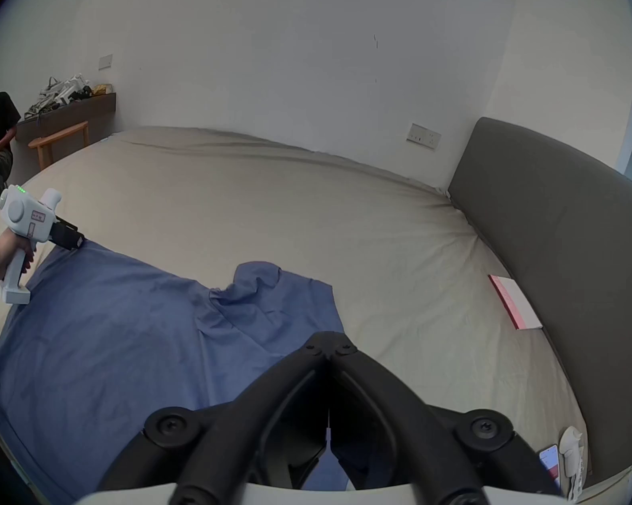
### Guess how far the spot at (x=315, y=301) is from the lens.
~384 mm

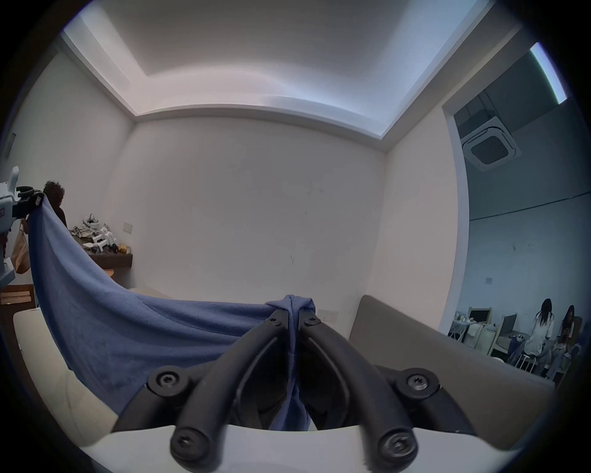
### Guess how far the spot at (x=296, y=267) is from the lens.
~1371 mm

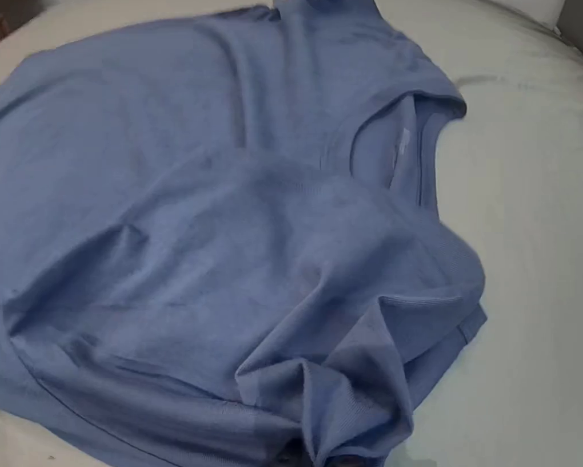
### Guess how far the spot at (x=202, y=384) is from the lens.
~120 mm

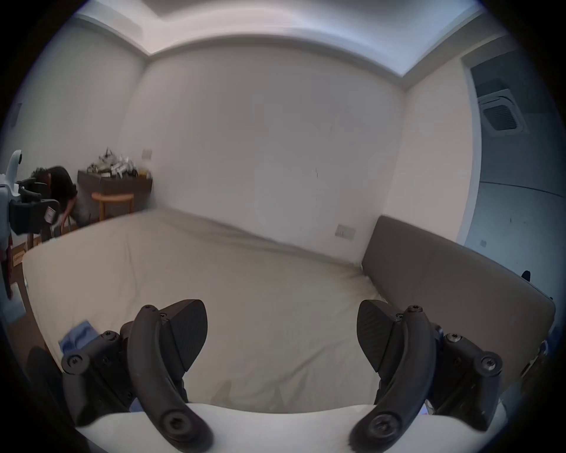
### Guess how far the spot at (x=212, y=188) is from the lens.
~1386 mm

